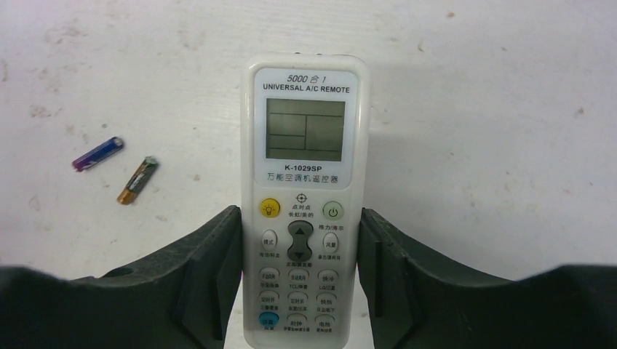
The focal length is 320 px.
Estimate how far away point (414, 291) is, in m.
0.072
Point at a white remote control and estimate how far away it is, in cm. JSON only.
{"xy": [307, 90], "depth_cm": 11.4}
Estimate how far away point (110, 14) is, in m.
0.260
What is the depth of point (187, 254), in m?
0.087
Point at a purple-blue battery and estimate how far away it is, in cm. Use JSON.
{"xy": [112, 145], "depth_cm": 25.0}
